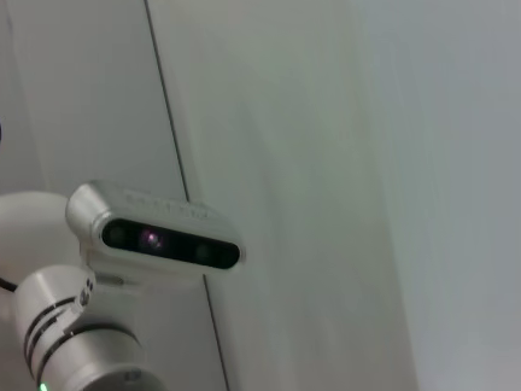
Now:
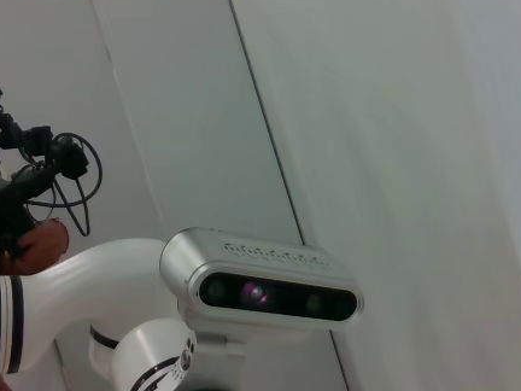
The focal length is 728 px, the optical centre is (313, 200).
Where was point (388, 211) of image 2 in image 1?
[281, 207]
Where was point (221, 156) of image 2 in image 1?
[119, 137]
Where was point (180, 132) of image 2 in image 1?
[78, 109]
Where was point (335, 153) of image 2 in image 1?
[235, 147]
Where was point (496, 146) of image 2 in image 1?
[384, 153]
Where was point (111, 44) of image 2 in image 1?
[13, 11]
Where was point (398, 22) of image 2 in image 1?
[306, 27]
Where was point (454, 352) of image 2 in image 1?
[330, 346]
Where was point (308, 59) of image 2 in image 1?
[216, 52]
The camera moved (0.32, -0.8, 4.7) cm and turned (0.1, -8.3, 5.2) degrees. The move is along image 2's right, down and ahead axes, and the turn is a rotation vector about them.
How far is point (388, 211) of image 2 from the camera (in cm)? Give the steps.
Same point in image 1: (281, 207)
Lens distortion: small
Without the rotation = (281, 207) rotated by (-0.1, 8.3, -5.2) degrees = (387, 206)
Parallax in y = 206 − 211 = -5 px, too small to triangulate
Depth by eye ≈ 146.9 cm
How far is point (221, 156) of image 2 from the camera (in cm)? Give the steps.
Same point in image 1: (119, 137)
Lens distortion: small
Without the rotation = (119, 137) rotated by (-0.1, 8.3, -5.2) degrees = (224, 153)
Parallax in x = 224 − 221 = 3 px, too small to triangulate
Depth by eye ≈ 184.9 cm
